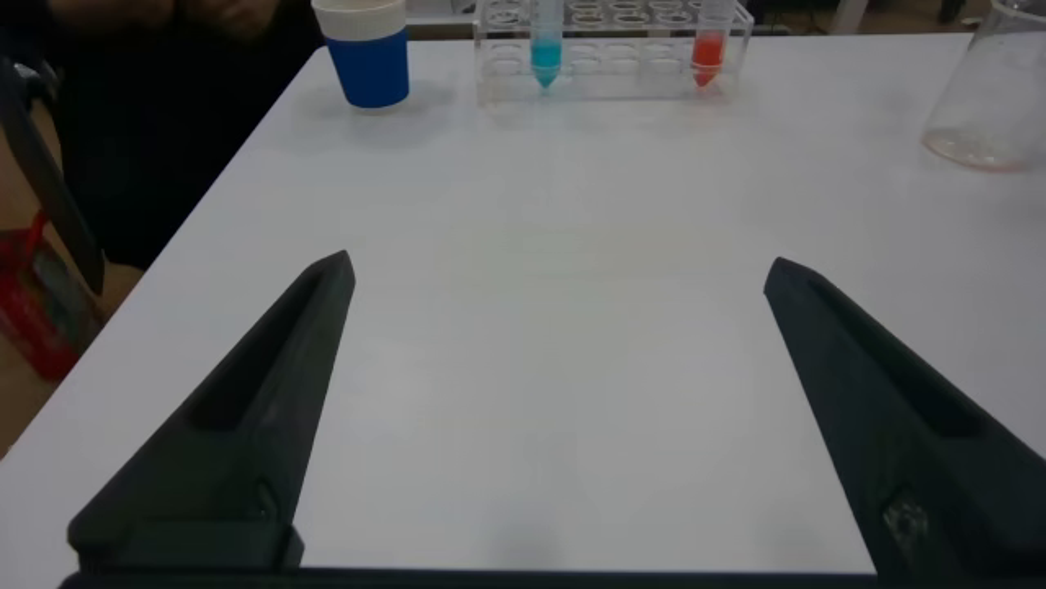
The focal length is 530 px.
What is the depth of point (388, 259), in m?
0.338
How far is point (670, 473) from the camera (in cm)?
23.4
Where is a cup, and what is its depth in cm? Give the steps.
Pixel: (365, 58)
Edges: (331, 55), (406, 51)
Size in pixels = √((406 − 331)² + (55 − 51)²) = 75 px
Actual size ≈ 6.3 cm
Depth = focal length × actual size / size in pixels = 530 × 6.3 / 75 = 44.5 cm
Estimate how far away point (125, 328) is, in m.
0.299
